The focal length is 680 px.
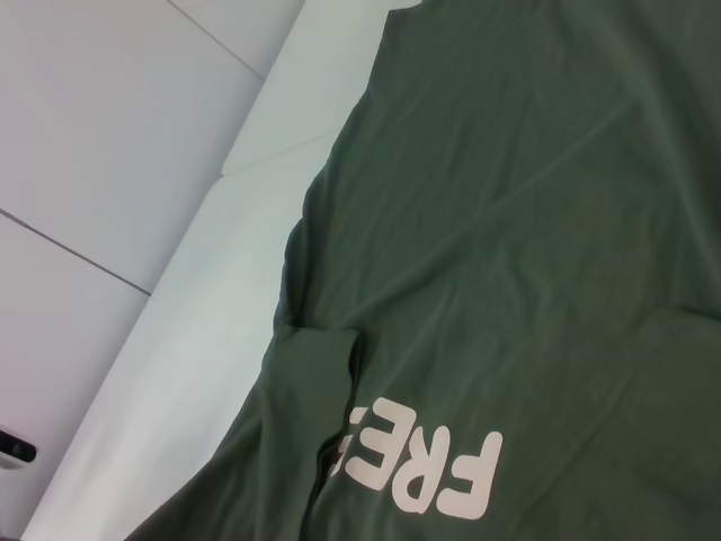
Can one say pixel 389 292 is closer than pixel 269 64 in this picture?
Yes

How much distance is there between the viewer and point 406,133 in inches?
25.01

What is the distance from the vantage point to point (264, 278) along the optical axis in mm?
710

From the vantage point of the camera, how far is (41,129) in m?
0.921

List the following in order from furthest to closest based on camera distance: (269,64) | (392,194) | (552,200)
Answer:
1. (269,64)
2. (392,194)
3. (552,200)

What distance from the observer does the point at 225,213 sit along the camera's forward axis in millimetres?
911

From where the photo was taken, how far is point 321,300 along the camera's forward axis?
590mm

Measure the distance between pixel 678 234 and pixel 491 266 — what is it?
124 millimetres

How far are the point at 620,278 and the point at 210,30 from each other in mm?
889

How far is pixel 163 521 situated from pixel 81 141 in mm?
608

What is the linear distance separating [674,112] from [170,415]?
54.6cm

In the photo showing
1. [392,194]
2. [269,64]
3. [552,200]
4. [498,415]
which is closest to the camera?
[498,415]

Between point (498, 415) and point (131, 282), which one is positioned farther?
point (131, 282)

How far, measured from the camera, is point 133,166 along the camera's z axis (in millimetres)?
992

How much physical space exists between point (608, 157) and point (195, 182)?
75.6 centimetres

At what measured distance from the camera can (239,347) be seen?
0.669 m

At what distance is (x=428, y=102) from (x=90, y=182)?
1.793ft

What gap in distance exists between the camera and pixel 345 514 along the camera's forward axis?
0.424 m

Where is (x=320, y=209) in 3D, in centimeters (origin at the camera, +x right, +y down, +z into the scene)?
(-4.7, -6.3, 68.4)

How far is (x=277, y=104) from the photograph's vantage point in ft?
3.244

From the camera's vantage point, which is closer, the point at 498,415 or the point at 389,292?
the point at 498,415

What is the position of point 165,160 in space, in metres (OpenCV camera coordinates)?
(-0.301, -0.166, 1.020)

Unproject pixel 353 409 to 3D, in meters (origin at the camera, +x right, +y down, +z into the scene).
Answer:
(-0.010, 0.095, 0.472)
